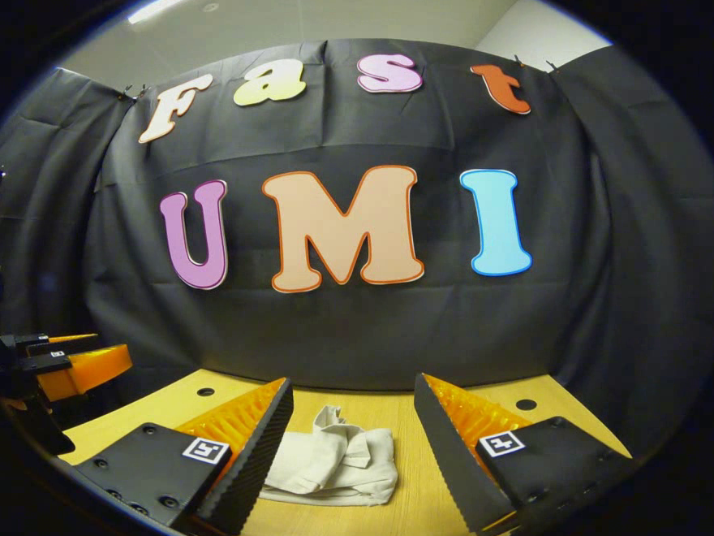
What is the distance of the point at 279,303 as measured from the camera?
60.8 cm

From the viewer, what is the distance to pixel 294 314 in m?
0.613

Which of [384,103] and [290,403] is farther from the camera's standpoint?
[384,103]

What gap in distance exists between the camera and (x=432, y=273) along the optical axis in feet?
1.897

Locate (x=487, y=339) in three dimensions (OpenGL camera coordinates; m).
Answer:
(0.325, -0.201, -0.566)

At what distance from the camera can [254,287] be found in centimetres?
60.6

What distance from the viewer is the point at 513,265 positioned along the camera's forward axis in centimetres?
54.5

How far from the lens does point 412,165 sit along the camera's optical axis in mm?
554

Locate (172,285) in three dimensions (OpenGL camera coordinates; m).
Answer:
(-0.545, -0.056, -0.627)

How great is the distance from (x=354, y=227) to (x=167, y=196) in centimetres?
57.5

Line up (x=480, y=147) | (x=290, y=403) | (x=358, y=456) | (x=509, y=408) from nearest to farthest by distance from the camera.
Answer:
1. (x=290, y=403)
2. (x=358, y=456)
3. (x=509, y=408)
4. (x=480, y=147)

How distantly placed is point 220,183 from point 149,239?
0.333 meters

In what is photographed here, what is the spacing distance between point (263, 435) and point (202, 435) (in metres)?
0.027

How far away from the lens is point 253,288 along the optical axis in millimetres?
606

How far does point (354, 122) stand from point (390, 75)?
0.228 m

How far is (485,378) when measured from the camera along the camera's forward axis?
57.9cm

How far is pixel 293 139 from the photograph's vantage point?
55.9 cm

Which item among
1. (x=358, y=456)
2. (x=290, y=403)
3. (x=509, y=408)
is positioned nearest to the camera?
(x=290, y=403)

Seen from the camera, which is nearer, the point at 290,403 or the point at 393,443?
the point at 290,403

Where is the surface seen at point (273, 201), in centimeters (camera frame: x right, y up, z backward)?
(-19.6, 18.0, -57.4)

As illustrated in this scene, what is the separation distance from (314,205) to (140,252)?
61.6 centimetres

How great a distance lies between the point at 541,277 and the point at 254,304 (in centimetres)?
72.8

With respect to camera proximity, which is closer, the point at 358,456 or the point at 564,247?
the point at 358,456
